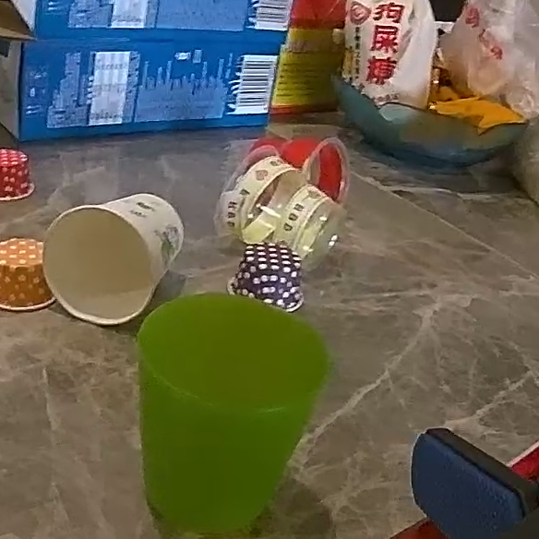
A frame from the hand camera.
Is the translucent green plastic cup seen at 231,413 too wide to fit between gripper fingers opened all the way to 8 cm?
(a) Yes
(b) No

b

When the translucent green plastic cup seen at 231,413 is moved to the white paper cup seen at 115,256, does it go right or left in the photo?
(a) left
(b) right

a

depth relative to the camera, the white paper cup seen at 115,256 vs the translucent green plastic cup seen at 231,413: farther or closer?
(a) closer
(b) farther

b

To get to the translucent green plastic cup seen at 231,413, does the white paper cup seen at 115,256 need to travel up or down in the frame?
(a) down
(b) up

a

